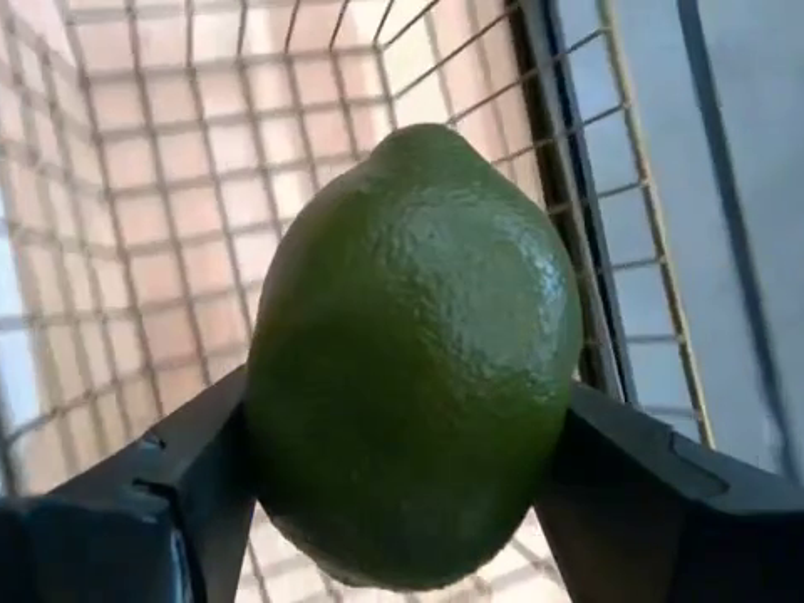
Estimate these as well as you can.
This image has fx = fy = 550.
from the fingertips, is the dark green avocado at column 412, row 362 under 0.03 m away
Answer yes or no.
no
